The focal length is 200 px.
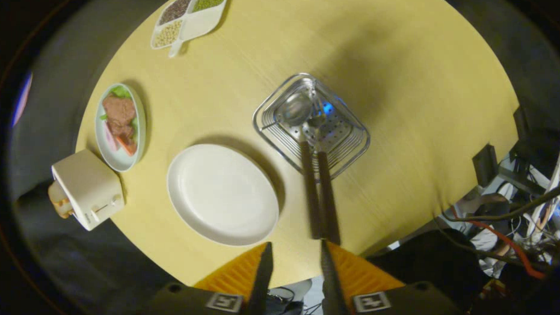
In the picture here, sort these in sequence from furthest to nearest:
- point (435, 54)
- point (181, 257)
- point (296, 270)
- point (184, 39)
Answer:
point (181, 257) → point (296, 270) → point (184, 39) → point (435, 54)

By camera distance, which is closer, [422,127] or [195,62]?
[422,127]

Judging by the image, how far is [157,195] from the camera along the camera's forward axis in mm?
369

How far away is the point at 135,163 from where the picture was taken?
32.9cm

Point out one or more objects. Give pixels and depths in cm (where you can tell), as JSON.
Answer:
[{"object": "bare plate", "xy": [222, 193], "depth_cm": 32.5}, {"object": "fork", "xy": [329, 196]}, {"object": "wire cutlery holder", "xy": [275, 124]}]

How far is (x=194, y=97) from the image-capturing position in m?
0.295

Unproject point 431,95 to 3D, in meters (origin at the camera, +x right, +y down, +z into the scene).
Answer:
(0.225, -0.115, 0.220)

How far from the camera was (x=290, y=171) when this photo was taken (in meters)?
0.297

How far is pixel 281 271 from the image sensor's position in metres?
0.366

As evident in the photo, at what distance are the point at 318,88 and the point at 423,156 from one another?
0.200m

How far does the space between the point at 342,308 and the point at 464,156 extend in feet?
1.130

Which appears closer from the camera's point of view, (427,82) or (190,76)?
(427,82)

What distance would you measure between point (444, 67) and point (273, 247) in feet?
1.597

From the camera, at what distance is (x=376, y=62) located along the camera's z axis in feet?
0.750

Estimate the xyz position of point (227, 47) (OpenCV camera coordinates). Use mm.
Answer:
(-91, -203, 262)

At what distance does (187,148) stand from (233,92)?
0.402 ft

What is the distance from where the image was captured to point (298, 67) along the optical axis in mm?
255

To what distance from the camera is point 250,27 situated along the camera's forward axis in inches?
9.69
